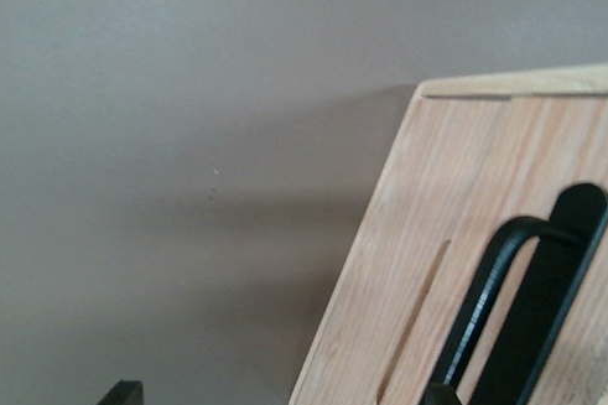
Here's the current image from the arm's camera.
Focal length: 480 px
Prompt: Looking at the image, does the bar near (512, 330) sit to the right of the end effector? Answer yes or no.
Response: Yes

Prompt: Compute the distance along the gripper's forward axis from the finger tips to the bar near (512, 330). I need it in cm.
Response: About 3.9 centimetres

